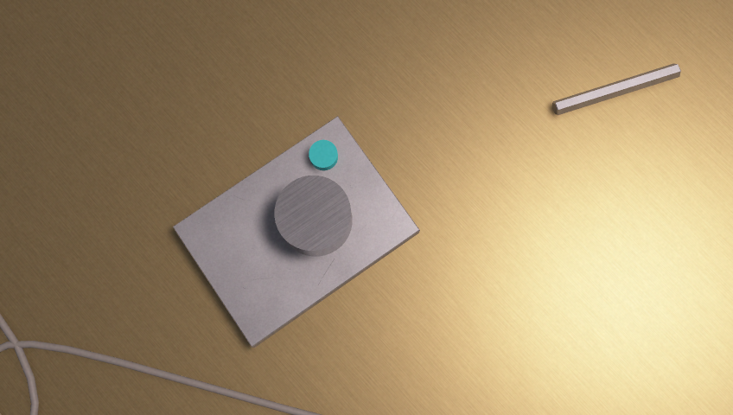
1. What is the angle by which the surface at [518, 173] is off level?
0°.
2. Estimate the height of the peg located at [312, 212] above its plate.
2.4cm.
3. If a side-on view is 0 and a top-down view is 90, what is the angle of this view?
79°.
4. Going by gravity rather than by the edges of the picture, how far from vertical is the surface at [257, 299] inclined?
90°.
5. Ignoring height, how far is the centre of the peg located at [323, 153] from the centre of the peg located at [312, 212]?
3.6cm.
